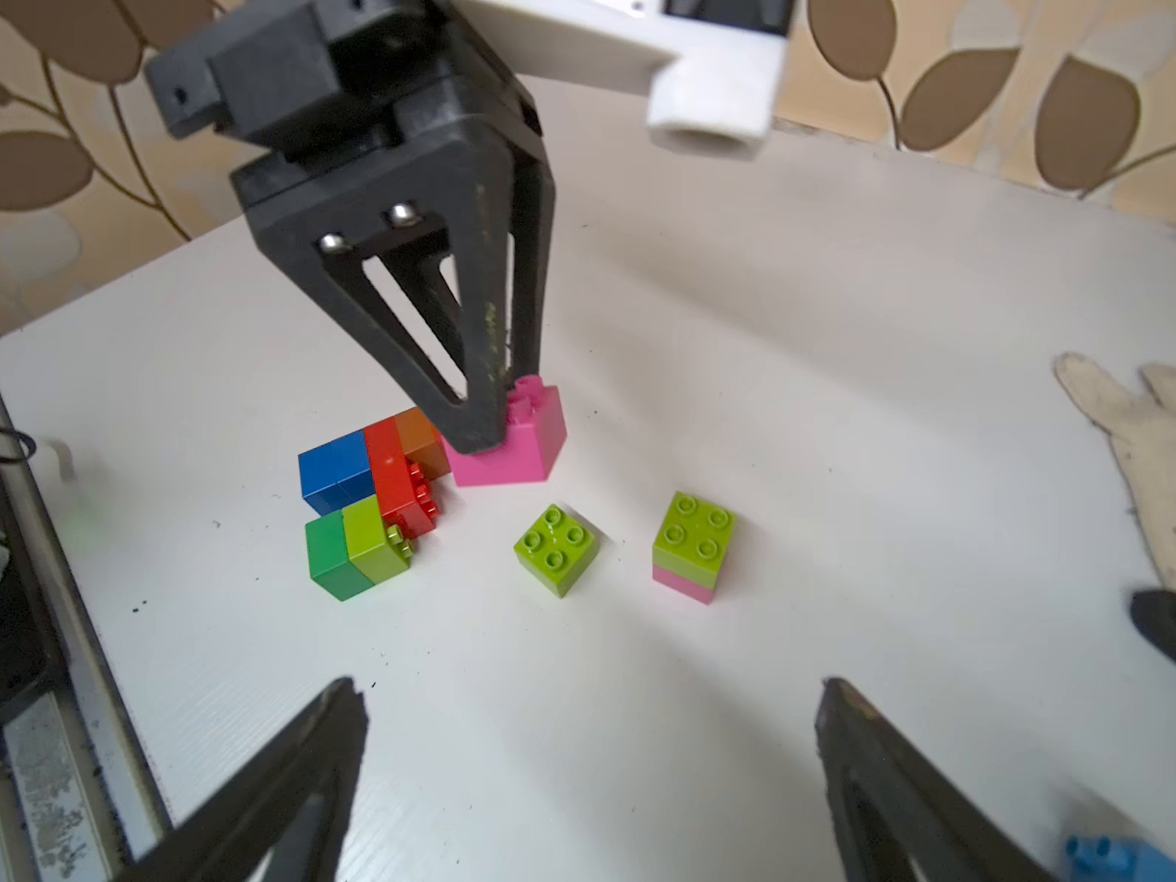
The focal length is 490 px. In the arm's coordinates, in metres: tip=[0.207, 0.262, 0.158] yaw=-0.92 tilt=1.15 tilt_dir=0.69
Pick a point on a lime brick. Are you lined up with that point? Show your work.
Lime brick: at (556, 549)
Where the gripper would land if lowered straight down: (614, 798)
Error right in the image ≈ -0.027 m
Error up in the image ≈ 0.100 m
Image right, in the arm's axes = (cos(yaw), sin(yaw)) = (cos(-0.92), sin(-0.92)) = (0.606, -0.796)
Image up, in the arm's axes = (-sin(yaw), cos(yaw)) = (0.796, 0.606)
Move = error right * image right + error up * image up = -0.027 * (0.606, -0.796) + 0.100 * (0.796, 0.606) = (0.063, 0.082) m
Target = tip + move = (0.207, 0.262) + (0.063, 0.082) = (0.270, 0.344) m
Length of the move = sqrt(0.063^2 + 0.082^2) = 0.103 m
Lined up (within 0.02 m)? 0.103 >= 0.02, so no
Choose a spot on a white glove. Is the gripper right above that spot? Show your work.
White glove: at (1173, 448)
Where the gripper would land if lowered straight down: (614, 798)
Error right in the image ≈ 0.304 m
Error up in the image ≈ 0.145 m
Image right, in the arm's axes = (cos(yaw), sin(yaw)) = (cos(-0.92), sin(-0.92)) = (0.606, -0.796)
Image up, in the arm's axes = (-sin(yaw), cos(yaw)) = (0.796, 0.606)
Move = error right * image right + error up * image up = 0.304 * (0.606, -0.796) + 0.145 * (0.796, 0.606) = (0.300, -0.154) m
Target = tip + move = (0.207, 0.262) + (0.300, -0.154) = (0.507, 0.108) m
Length of the move = sqrt(0.300^2 + (-0.154)^2) = 0.337 m
Lined up (within 0.02 m)? 0.337 >= 0.02, so no
